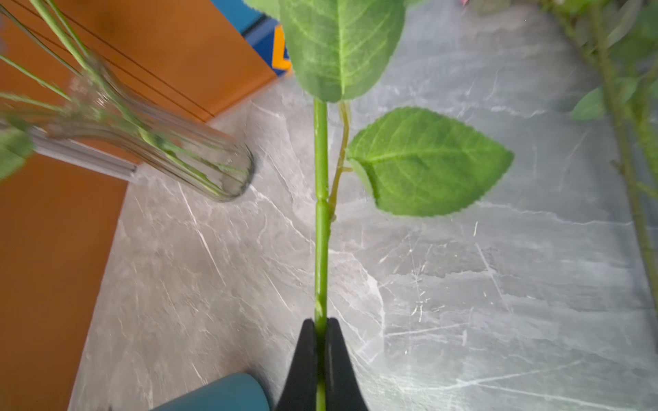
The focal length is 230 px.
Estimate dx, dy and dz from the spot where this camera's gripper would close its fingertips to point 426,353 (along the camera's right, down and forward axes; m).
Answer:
(0.090, 0.072, 0.100)

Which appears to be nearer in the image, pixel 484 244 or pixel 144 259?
pixel 484 244

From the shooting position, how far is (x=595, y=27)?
6.64 inches

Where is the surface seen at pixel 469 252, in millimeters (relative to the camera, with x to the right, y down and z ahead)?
(127, 43, 198)

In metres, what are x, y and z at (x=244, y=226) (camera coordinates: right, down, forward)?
(-0.119, 0.041, 0.361)

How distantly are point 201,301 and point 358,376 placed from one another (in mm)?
269

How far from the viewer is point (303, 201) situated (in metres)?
0.313

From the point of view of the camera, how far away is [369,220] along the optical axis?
25.4 cm

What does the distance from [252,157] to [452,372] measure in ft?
1.160

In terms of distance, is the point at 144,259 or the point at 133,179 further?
the point at 133,179

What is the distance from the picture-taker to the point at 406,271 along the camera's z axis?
22.0 cm

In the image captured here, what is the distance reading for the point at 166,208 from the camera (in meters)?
0.515

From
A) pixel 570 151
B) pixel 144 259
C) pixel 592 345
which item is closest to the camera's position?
pixel 592 345

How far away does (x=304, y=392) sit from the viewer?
2.38 inches

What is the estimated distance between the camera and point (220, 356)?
315mm

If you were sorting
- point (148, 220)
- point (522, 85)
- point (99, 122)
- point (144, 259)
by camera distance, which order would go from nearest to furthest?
point (522, 85) < point (99, 122) < point (144, 259) < point (148, 220)

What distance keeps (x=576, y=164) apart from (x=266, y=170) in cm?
34.4

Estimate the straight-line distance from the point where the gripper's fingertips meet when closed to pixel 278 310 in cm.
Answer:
21.3

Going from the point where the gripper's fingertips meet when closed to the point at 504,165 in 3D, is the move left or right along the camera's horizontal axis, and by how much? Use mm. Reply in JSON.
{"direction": "right", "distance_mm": 50}

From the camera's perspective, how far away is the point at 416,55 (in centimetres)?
28.2

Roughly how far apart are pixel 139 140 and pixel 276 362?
0.975 ft

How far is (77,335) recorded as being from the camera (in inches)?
23.35

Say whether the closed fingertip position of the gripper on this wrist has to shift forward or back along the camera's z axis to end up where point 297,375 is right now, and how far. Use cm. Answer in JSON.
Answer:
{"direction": "back", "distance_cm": 2.9}

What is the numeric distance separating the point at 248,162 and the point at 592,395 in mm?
401

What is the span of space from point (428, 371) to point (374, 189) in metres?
0.194

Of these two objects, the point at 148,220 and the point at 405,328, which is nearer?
the point at 405,328

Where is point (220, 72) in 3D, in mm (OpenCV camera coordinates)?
(-197, -232, 452)
